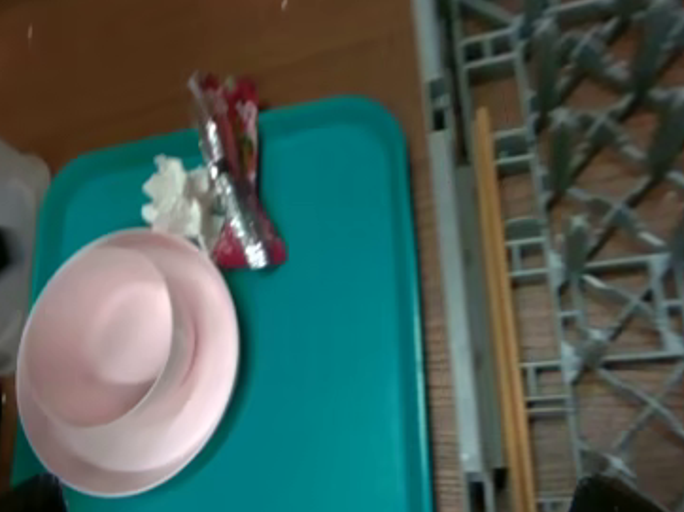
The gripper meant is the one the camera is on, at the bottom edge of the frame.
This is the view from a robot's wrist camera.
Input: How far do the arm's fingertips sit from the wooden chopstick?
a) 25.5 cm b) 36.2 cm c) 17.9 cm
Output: a
